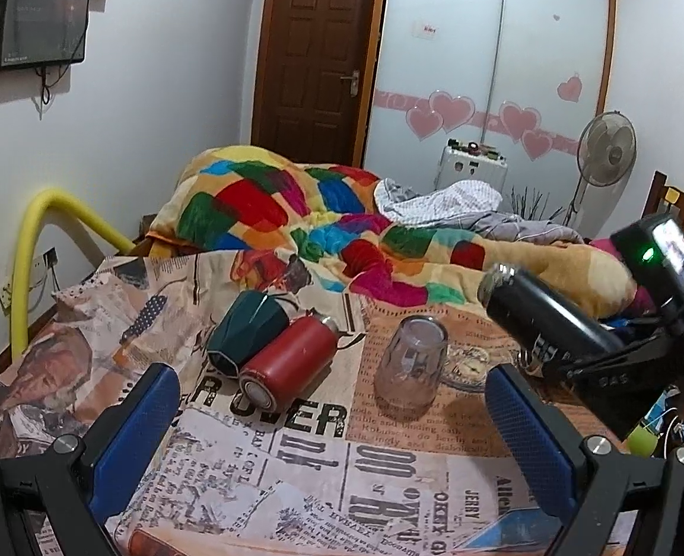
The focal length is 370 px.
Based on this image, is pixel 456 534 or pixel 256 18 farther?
pixel 256 18

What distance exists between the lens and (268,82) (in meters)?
2.563

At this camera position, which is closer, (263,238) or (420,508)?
(420,508)

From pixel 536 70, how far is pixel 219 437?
2.402m

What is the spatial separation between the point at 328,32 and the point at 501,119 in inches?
57.30

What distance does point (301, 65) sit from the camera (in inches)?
97.31

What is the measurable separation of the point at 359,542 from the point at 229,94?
2792mm

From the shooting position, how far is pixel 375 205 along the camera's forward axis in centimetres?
112.2

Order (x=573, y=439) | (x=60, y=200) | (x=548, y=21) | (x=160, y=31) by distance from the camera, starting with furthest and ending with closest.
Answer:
1. (x=548, y=21)
2. (x=160, y=31)
3. (x=60, y=200)
4. (x=573, y=439)

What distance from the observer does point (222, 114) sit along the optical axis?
7.818 ft

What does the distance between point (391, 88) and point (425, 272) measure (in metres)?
1.611

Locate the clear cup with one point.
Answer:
(411, 364)

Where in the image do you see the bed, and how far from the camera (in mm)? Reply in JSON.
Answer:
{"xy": [271, 451], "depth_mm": 316}

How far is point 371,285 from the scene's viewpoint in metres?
0.709

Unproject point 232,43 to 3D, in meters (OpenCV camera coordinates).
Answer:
(-0.789, -1.700, 2.164)

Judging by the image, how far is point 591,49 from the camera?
5.163 ft

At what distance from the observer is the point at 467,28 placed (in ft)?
5.582

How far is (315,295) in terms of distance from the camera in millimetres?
631

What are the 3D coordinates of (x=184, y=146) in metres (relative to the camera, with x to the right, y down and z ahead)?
(-0.942, -0.785, 1.945)
